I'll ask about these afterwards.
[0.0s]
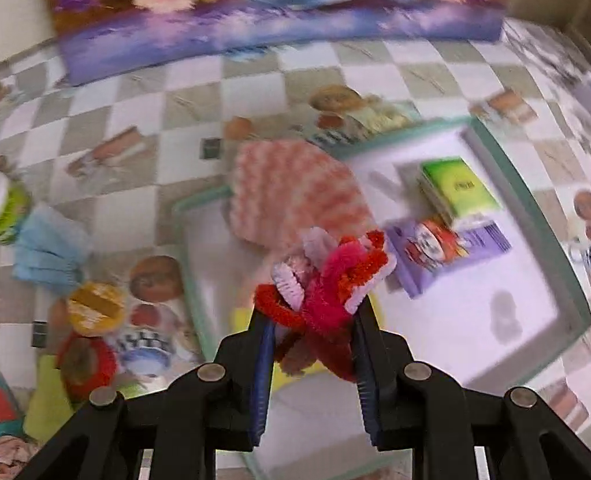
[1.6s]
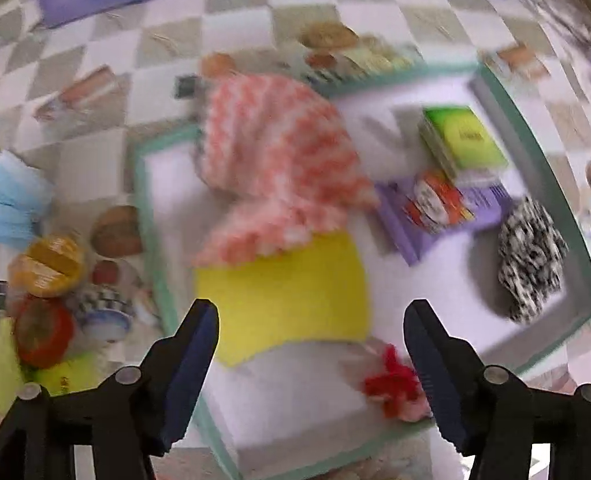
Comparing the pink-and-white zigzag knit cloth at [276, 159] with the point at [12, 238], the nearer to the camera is the pink-and-white zigzag knit cloth at [276, 159].
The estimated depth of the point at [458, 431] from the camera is 65 millimetres.
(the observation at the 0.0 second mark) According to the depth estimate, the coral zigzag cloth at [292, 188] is 235 millimetres from the camera.
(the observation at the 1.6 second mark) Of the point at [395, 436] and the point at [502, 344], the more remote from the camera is the point at [502, 344].
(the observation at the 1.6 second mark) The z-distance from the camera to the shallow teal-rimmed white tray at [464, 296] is 228 millimetres.
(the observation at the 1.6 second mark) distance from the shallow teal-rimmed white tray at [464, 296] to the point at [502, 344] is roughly 49 millimetres
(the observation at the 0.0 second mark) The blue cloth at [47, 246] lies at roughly 266 millimetres from the camera.
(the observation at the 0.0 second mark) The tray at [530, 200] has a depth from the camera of 269 millimetres.
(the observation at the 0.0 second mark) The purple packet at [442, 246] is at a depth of 255 millimetres.
